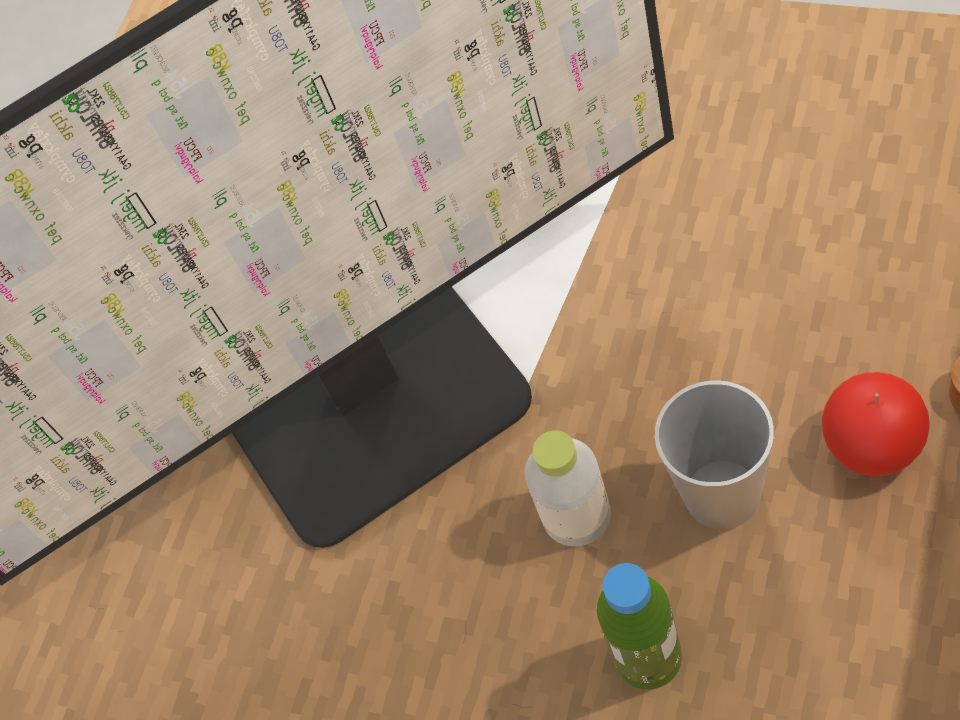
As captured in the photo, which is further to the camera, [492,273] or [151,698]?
[492,273]

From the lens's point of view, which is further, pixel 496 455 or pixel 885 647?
pixel 496 455

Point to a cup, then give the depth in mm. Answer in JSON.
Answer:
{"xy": [716, 450], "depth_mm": 1166}

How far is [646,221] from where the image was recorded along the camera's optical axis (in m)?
1.302

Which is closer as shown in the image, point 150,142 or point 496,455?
point 150,142

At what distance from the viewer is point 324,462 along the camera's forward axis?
123.6cm

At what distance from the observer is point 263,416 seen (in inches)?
49.95

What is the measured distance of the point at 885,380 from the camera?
1115 mm

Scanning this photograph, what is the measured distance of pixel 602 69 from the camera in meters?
1.106

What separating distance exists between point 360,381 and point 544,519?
196mm

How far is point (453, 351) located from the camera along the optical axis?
1.264 m

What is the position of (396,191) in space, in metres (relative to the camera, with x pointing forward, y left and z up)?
(1.073, 0.058, 0.117)

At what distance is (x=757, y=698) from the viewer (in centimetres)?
108.7

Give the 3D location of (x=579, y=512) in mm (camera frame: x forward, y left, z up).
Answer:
(1120, -72, -111)

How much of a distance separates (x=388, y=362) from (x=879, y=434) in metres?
0.387

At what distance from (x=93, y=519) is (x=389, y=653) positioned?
24.2 cm

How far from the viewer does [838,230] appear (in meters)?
1.261

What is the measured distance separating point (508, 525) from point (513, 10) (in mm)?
400
